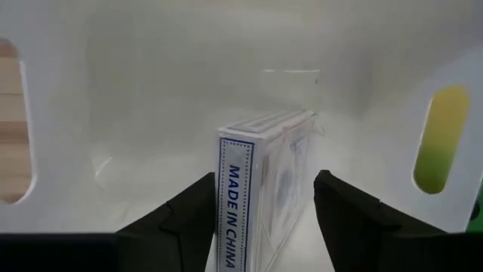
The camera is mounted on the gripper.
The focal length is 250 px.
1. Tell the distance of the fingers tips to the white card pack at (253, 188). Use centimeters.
2.7 cm
